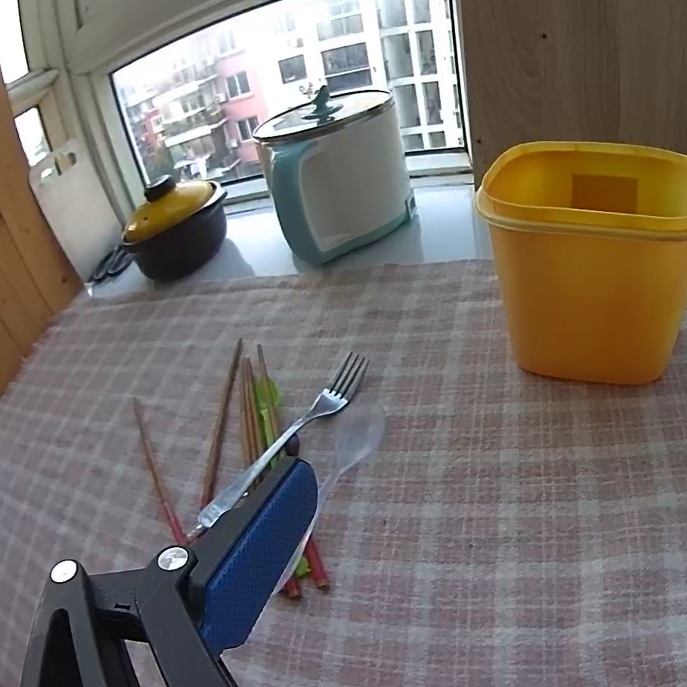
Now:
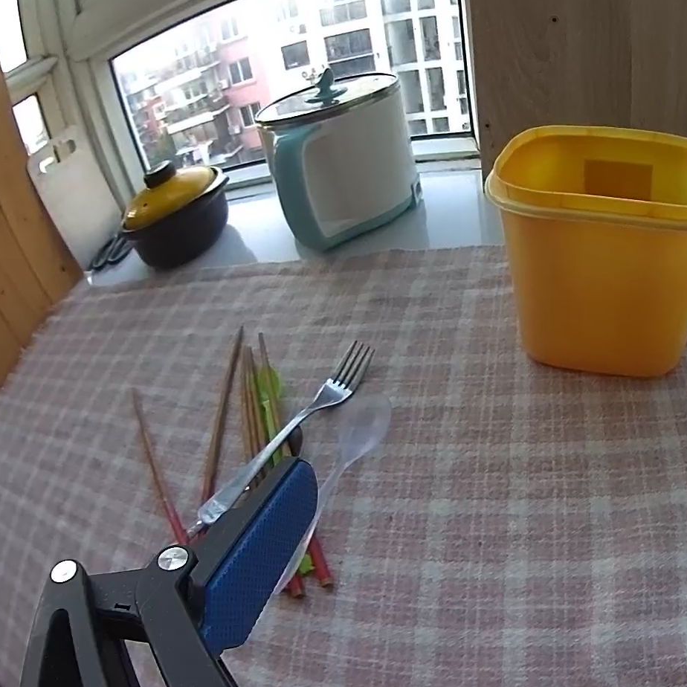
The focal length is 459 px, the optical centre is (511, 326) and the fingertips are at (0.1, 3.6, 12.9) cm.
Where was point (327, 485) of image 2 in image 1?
[323, 489]
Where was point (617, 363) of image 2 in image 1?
[604, 372]
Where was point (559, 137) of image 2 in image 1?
[546, 152]
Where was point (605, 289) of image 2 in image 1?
[590, 300]
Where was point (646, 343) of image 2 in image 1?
[631, 352]
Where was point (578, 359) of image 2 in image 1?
[566, 368]
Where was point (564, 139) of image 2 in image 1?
[551, 154]
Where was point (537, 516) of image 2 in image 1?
[527, 519]
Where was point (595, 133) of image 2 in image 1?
[581, 148]
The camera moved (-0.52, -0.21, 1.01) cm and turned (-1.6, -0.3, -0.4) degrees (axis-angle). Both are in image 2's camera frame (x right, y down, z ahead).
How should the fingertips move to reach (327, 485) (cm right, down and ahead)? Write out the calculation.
Same point in image 1: (323, 489)
Lens distortion: too large to triangulate
Depth by eye ≈ 26.5 cm
Right of the camera ≈ -11.8 cm
Down from the camera ≈ 10.2 cm
From the fingertips = (right, down, depth) − fingertips = (-11.8, 10.2, 26.5) − (0.1, 3.6, 12.9) = (-11.9, 6.6, 13.6) cm
Between the fingers? no
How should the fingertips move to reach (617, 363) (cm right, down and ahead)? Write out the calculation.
Same point in image 1: (604, 372)
Lens distortion: too large to triangulate
Depth by eye ≈ 30.6 cm
Right of the camera ≈ 7.3 cm
Down from the camera ≈ 2.5 cm
From the fingertips = (right, down, depth) − fingertips = (7.3, 2.5, 30.6) − (0.1, 3.6, 12.9) = (7.2, -1.1, 17.7) cm
Between the fingers? no
